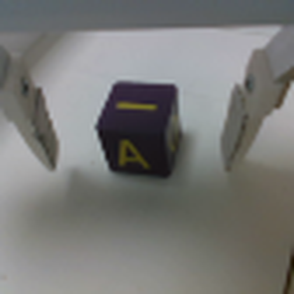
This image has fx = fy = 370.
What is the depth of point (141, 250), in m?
0.17
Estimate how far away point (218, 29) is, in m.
0.27
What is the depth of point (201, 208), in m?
0.18
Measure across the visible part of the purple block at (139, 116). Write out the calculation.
Real size ~ 4.7 cm
Opposite edges: (135, 174), (142, 84)
Apparent size = sqrt((142 - 135)**2 + (174 - 84)**2) = 90 px
